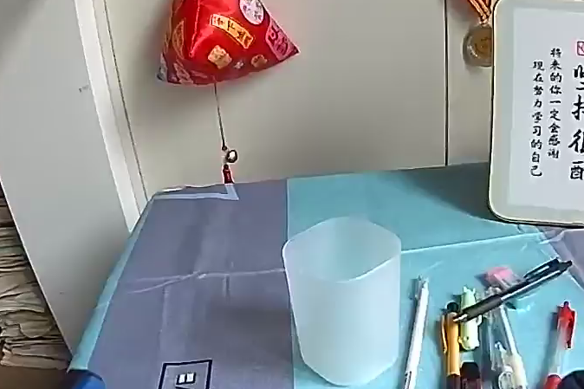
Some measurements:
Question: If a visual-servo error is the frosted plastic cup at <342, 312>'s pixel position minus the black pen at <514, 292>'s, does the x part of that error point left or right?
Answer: Left.

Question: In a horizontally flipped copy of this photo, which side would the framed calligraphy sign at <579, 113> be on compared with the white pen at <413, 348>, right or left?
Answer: Left.

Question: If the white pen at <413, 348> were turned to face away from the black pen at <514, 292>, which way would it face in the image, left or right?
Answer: Left.

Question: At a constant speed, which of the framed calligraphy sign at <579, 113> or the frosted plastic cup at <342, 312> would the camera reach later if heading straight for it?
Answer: The framed calligraphy sign.

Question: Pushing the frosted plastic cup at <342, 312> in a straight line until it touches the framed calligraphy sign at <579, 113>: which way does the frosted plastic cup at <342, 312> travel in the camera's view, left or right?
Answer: Right.

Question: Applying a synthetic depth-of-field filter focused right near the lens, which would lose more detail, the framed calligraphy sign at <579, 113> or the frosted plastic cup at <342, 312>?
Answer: The framed calligraphy sign.

